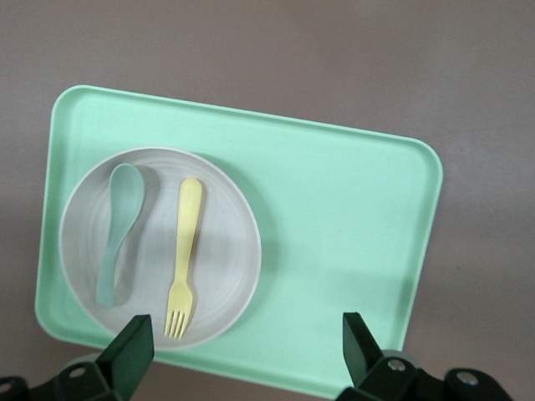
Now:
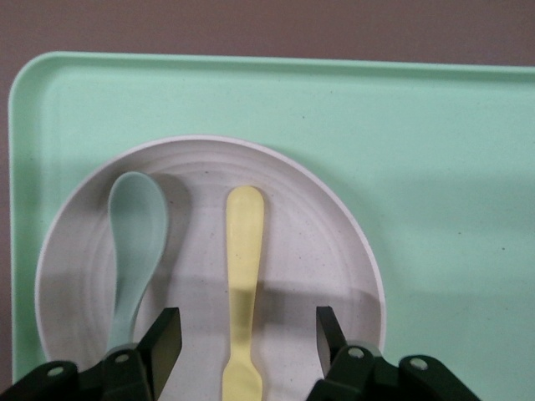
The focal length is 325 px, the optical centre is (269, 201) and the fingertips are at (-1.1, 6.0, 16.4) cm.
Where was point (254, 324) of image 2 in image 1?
[191, 261]
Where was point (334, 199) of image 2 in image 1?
[238, 190]
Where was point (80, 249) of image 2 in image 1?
[88, 206]
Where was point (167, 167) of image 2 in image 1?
[147, 162]
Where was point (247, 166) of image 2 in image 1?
[194, 167]
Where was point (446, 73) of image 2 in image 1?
[314, 126]
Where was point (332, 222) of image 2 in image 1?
[239, 204]
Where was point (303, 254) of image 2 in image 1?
[223, 221]
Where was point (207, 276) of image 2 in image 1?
[165, 230]
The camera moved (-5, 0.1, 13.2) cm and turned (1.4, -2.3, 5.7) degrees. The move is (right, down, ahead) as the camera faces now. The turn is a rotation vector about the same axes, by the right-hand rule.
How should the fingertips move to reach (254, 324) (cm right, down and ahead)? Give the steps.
Same point in image 1: (191, 261)
Lens distortion: small
Without the rotation = (191, 261) rotated by (-1.4, 2.3, -5.7) degrees = (211, 275)
Disparity in y = 275 - 324 = -49 px
Pixels from centre = 275 - 201 = 74 px
Depth = (focal length × move down - pixels from centre × move ahead) / disparity = (325 × 0.1 - 74 × 13.2) / (-49) = (32.5 - 976.8) / (-49) = -944.3 / (-49) = 19.3 cm
Right of the camera = (x - centre x) × depth / focal length = (254 - 269) × 19.3 / 325 = -0.9 cm
Down from the camera = (y - centre y) × depth / focal length = (324 - 201) × 19.3 / 325 = 7.3 cm
Offset = (right, down, depth) - fingertips = (-0.9, 7.3, 19.3) - (-1.1, 6.0, 16.4) = (0.2, 1.3, 2.9) cm
Would the fingertips close on that exact spot? no
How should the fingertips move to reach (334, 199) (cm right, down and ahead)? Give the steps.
Same point in image 1: (238, 190)
Lens distortion: small
Without the rotation = (238, 190) rotated by (-1.4, 2.3, -5.7) degrees = (251, 200)
Disparity in x = 251 - 334 = -83 px
Pixels from centre = 251 - 269 = -18 px
Depth = (focal length × move right - pixels from centre × move ahead) / disparity = (325 × (-5) - (-18) × 13.2) / (-83) = (-1625 - (-237.6)) / (-83) = -1387.4 / (-83) = 16.7 cm
Right of the camera = (x - centre x) × depth / focal length = (334 - 269) × 16.7 / 325 = 3.3 cm
Down from the camera = (y - centre y) × depth / focal length = (199 - 201) × 16.7 / 325 = -0.1 cm
Offset = (right, down, depth) - fingertips = (3.3, -0.1, 16.7) - (-1.1, 6.0, 16.4) = (4.4, -6.1, 0.3) cm
Would the fingertips close on that exact spot? no
